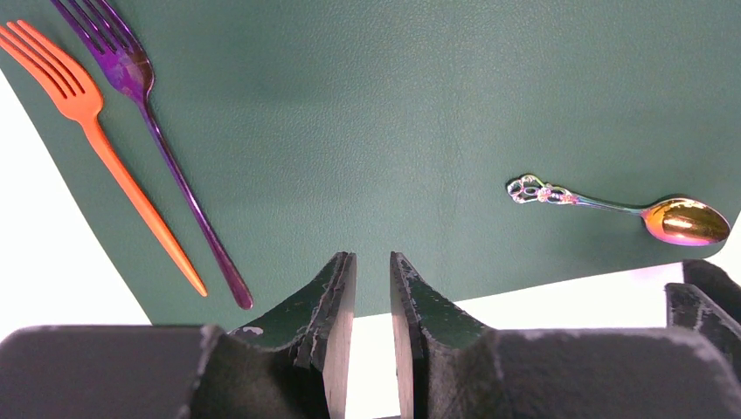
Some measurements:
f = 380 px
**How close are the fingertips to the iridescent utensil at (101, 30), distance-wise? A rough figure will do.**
5in

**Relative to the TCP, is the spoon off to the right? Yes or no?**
yes

